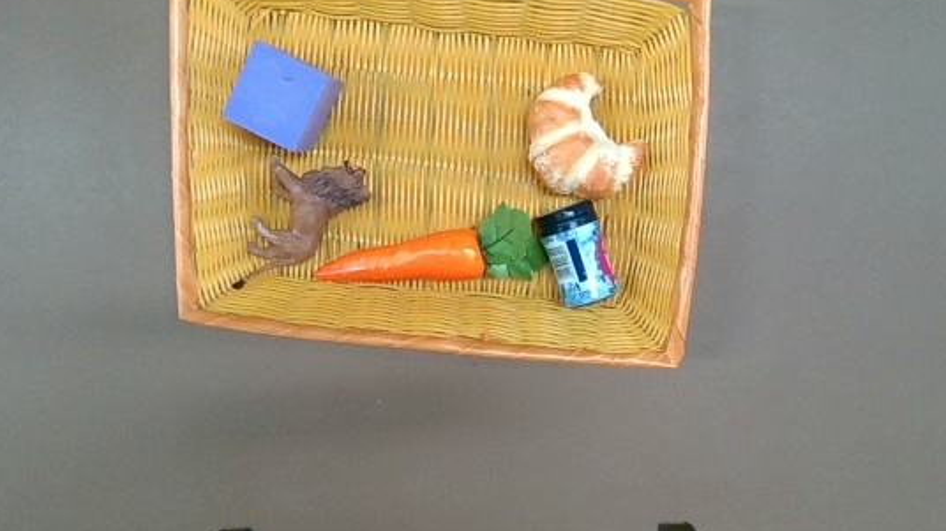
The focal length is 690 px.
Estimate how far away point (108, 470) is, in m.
0.60
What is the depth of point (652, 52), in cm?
53.6
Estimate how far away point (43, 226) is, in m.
0.58
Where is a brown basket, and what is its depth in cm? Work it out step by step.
Position in the image: (443, 46)
Edges: (174, 132), (703, 177)
Apparent size = sqrt((703 - 174)^2 + (177 - 132)^2) = 531 px
Physical size: about 39.2 cm
Distance = focal length * physical size / apparent size = 690 * 39.2 / 531 = 50.9 cm
